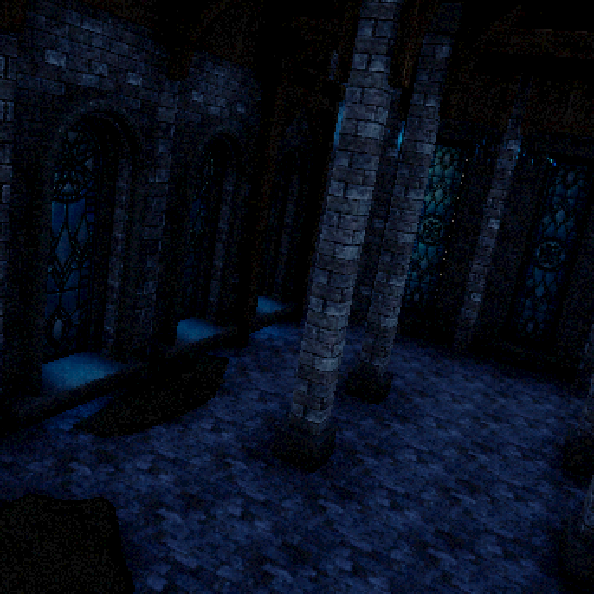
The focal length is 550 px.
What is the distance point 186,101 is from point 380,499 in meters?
7.02

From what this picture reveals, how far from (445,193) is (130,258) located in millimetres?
9273

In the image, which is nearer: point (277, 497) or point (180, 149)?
point (277, 497)

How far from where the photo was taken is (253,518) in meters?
7.00

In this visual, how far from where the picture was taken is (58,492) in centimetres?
683

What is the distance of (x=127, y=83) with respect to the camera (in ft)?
26.4

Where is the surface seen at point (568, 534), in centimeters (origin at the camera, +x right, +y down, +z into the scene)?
(334, 290, 697)

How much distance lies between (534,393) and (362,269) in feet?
17.9

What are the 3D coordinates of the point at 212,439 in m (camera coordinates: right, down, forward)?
(-1.31, 2.19, 8.64)

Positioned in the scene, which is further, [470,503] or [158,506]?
[470,503]

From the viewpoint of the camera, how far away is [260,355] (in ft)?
40.6

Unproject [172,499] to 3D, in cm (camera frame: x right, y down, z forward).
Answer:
(-158, 255, 708)

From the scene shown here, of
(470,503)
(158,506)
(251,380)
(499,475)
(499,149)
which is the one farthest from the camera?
(499,149)

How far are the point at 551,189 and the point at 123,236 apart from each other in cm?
1050

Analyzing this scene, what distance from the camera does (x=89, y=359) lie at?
29.8ft

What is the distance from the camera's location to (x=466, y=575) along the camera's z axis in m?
6.67

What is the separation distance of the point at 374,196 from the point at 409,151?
5.30 m

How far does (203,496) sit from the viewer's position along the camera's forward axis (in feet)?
23.8

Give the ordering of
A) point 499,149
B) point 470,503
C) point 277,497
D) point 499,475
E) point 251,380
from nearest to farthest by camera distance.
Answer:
point 277,497
point 470,503
point 499,475
point 251,380
point 499,149

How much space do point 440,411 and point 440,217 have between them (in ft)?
19.8

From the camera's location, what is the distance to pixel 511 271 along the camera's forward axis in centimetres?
1425

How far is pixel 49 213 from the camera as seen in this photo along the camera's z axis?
7.09 metres
